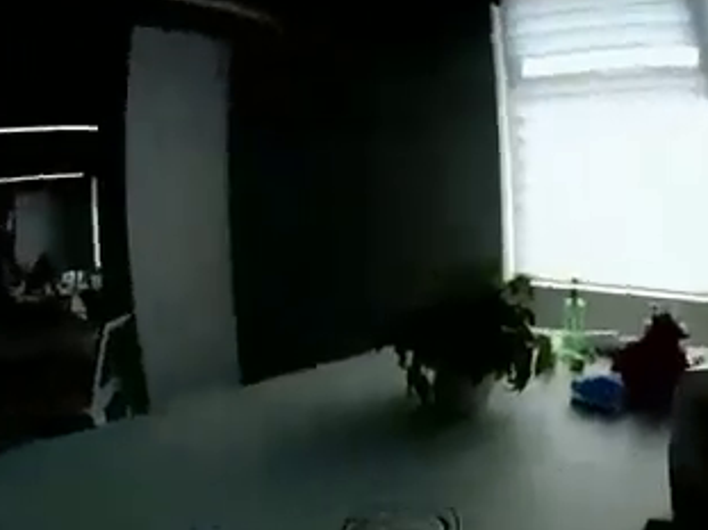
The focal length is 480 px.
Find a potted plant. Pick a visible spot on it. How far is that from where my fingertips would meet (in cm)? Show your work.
Where the fingertips would meet: pixel (370, 519), depth ≈ 12.4 cm
Potted plant: pixel (474, 340), depth ≈ 100.0 cm
Ahead = object depth − fingertip depth = 100.0 − 12.4 = 87.6 cm
Right of the fingertips ≈ 20.1 cm
Down from the fingertips ≈ -3.8 cm
Distance = √(ahead² + right² + down²) = √(87.6² + 20.1² + (-3.8)²) = 90.0 cm
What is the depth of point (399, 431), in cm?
103.3
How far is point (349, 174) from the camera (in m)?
3.14
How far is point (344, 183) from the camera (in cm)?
317.8
